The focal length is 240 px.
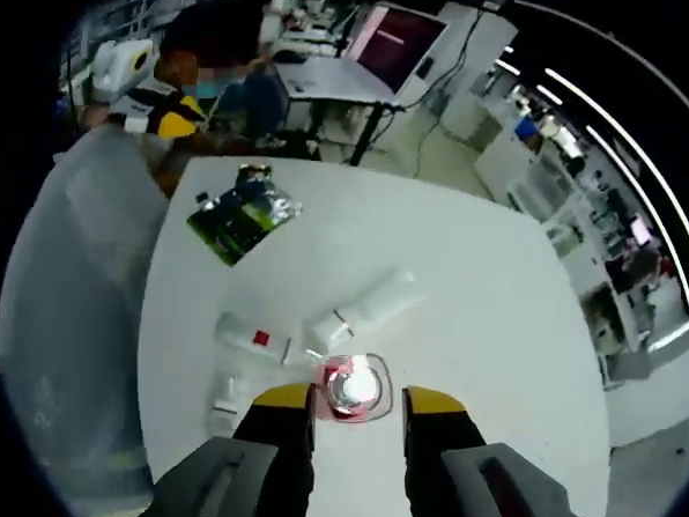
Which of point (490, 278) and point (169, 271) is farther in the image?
point (490, 278)

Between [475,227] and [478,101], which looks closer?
[475,227]

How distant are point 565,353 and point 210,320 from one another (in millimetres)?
808

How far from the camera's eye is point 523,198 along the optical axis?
1494 millimetres

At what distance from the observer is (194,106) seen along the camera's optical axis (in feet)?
0.760

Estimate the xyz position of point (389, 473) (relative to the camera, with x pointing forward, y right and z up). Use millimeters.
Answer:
(206, 48, -257)

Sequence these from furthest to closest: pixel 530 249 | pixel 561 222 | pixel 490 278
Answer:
pixel 561 222, pixel 530 249, pixel 490 278

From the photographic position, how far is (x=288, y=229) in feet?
1.205

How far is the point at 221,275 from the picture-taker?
11.57 inches

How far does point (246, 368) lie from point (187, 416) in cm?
9.6

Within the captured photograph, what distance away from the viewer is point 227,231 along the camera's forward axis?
32.9 cm

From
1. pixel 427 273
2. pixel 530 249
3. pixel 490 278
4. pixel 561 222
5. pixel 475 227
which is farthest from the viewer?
pixel 561 222

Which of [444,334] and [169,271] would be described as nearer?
[169,271]

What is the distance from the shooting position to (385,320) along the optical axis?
315 millimetres

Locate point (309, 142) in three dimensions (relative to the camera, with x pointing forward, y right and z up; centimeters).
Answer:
(155.8, -25.3, 80.3)

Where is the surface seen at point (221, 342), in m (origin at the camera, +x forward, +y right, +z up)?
(0.248, -0.145, -0.095)

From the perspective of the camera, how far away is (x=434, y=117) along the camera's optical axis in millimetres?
3356

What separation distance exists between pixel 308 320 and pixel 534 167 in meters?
1.978

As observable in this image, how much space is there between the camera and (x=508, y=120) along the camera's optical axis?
80.96 inches

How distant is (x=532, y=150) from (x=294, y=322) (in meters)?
2.853

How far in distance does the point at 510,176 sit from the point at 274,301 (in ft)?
8.724

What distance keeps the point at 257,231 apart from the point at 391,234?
0.228m

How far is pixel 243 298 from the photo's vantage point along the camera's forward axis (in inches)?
11.30
